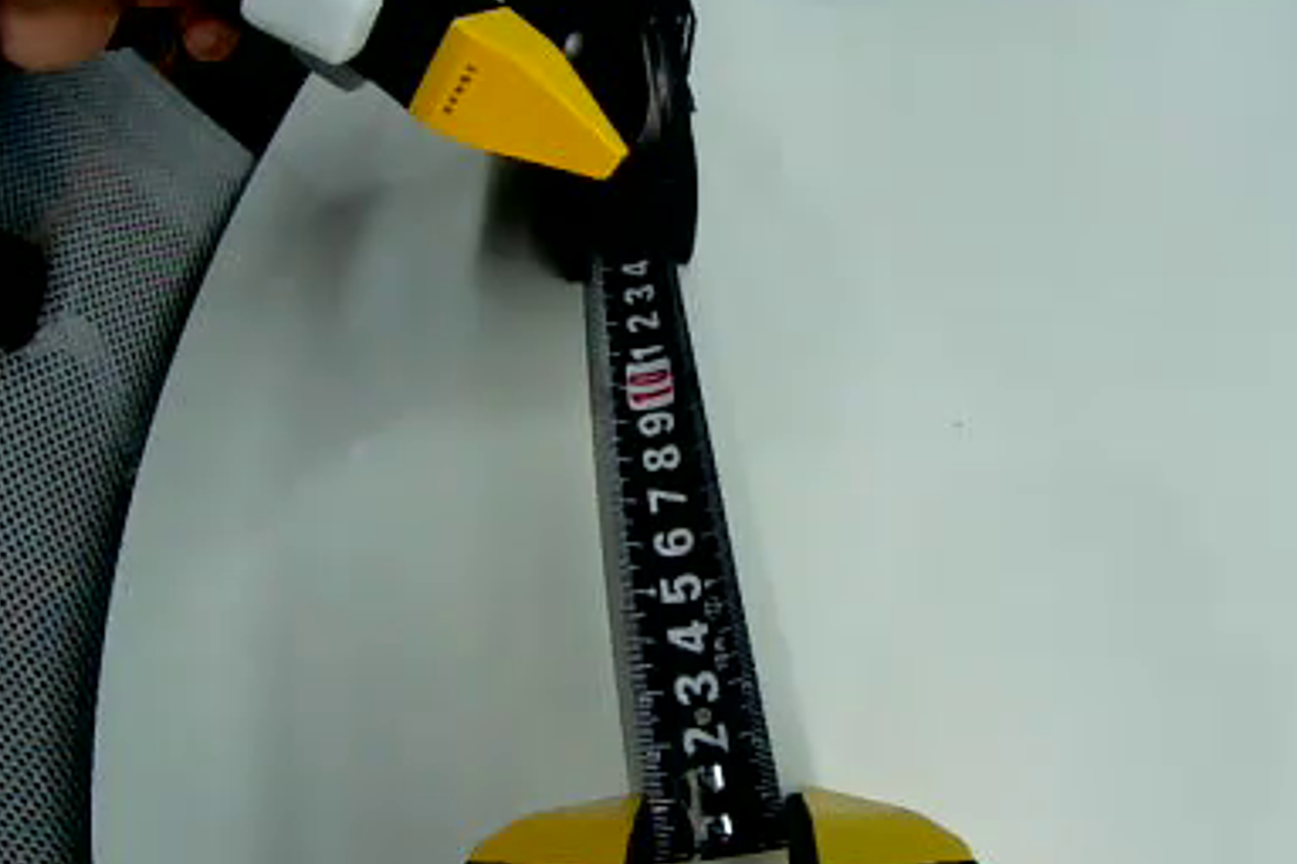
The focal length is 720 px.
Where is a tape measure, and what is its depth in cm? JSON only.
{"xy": [699, 743], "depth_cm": 12.1}
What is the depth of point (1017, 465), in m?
0.157
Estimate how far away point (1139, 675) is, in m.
0.129
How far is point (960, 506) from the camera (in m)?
0.154
